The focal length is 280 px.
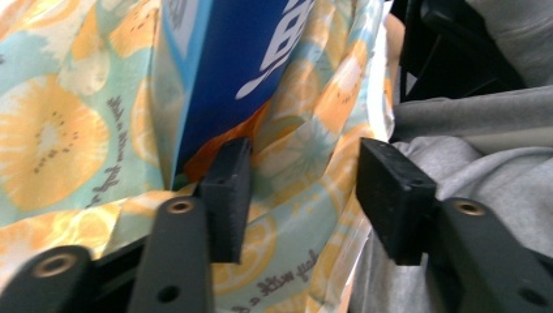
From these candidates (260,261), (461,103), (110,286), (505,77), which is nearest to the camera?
(110,286)

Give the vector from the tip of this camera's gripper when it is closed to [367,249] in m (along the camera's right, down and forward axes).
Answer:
(0.074, 0.084, 0.148)

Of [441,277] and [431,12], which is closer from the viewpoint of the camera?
[441,277]

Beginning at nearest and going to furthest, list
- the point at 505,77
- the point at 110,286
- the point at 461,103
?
1. the point at 110,286
2. the point at 461,103
3. the point at 505,77

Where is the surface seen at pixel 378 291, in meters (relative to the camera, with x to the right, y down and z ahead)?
(0.085, 0.112, 0.233)

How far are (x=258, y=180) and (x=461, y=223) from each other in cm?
6.2

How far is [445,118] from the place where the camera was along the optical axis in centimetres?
36.0

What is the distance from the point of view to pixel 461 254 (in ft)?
0.192

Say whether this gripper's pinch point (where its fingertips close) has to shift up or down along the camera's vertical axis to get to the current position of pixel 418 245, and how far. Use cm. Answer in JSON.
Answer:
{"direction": "down", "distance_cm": 2.3}

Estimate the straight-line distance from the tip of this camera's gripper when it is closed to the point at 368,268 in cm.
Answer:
18.5

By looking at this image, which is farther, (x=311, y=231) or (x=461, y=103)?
(x=461, y=103)

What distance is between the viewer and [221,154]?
8.8cm

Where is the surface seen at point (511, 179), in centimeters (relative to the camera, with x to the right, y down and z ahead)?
(20.1, 2.0, 24.0)

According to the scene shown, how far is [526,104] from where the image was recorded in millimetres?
293

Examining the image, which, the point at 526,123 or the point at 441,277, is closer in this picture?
the point at 441,277

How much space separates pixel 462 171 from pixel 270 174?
237mm

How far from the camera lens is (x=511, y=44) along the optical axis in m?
0.358

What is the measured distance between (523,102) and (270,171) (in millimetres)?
331

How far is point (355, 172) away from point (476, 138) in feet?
1.076

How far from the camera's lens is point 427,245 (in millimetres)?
76

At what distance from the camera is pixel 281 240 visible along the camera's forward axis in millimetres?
92

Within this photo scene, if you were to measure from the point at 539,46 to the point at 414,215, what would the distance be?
0.420 metres

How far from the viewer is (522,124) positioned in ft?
0.991

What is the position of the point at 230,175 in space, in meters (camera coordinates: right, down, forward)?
(-0.013, 0.005, 0.077)

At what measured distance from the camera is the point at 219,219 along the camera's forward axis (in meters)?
0.075

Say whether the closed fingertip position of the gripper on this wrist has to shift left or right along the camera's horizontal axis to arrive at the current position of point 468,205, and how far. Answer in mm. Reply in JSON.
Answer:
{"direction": "right", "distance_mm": 39}

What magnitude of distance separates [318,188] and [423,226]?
34 mm
